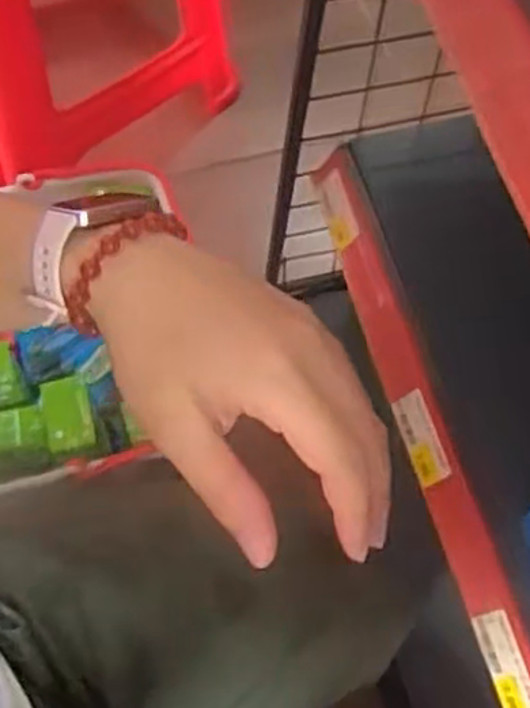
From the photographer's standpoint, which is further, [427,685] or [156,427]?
[427,685]

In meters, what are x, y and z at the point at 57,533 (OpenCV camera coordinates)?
(-0.146, 0.123, 0.642)

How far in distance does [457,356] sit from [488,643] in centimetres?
18.2

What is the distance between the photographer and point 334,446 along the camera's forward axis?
298 mm

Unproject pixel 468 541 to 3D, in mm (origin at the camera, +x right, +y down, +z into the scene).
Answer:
(135, 121, 600)

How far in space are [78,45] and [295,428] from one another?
1.087 metres

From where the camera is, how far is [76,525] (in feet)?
2.127

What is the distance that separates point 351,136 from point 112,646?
0.397 meters

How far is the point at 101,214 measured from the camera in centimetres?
33.6

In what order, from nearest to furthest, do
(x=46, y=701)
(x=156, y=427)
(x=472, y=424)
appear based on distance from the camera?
1. (x=156, y=427)
2. (x=46, y=701)
3. (x=472, y=424)

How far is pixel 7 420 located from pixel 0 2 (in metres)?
0.428

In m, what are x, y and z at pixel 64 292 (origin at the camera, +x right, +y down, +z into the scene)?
(-0.076, -0.024, 0.329)

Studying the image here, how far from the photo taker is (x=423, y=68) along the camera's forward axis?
2.013 ft

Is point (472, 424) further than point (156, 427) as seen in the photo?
Yes

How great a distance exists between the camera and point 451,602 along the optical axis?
0.812 m

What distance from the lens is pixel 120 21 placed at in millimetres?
1256

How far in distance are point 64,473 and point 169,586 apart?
197mm

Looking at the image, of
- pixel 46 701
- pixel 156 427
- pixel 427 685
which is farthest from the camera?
pixel 427 685

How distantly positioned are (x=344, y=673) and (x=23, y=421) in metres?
0.372

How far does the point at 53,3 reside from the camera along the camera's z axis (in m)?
1.297

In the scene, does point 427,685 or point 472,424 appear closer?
point 472,424

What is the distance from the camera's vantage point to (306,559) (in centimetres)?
62.8

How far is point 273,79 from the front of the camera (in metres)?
1.203
